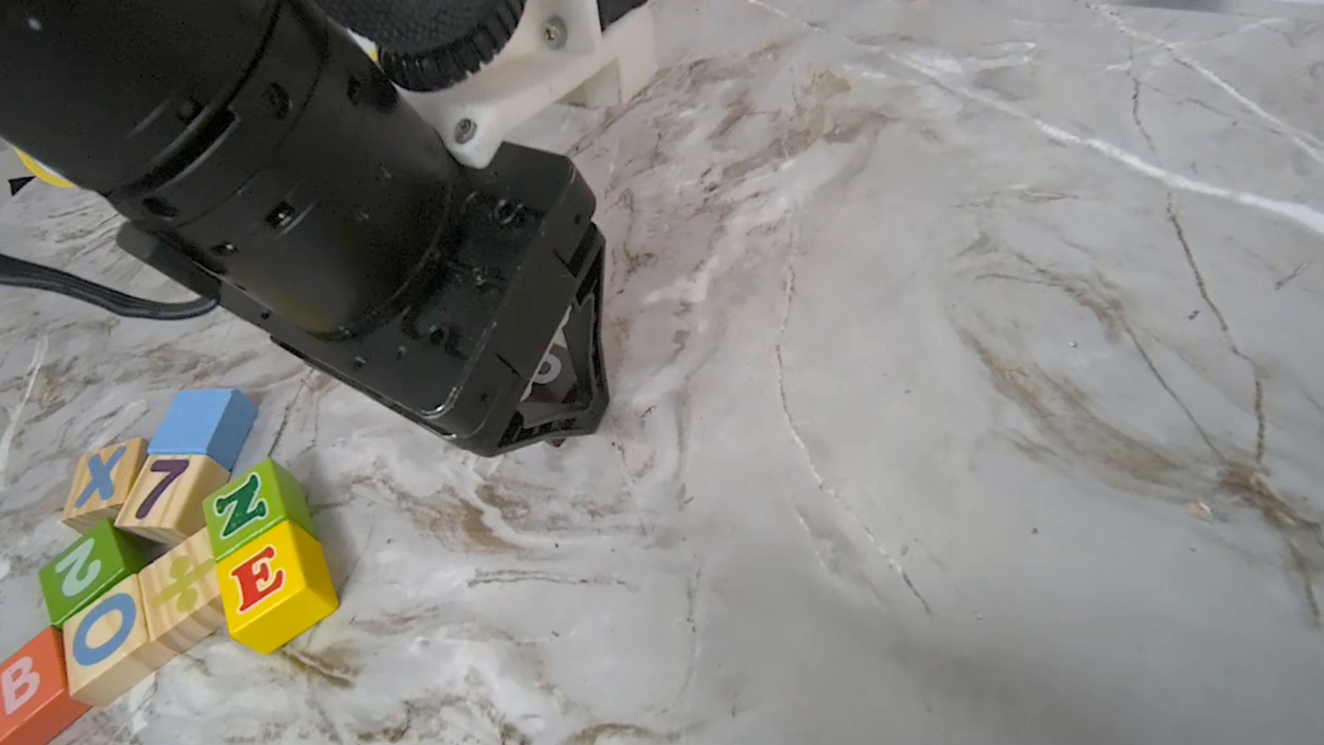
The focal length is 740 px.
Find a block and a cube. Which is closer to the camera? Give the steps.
Block: at (27, 704), depth ~ 24.5 cm
Cube: at (211, 417), depth ~ 29.5 cm
Compare the depths: 24.5 < 29.5
Closer: block
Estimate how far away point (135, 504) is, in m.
0.282
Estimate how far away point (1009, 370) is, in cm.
23.4
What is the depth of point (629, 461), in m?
0.252
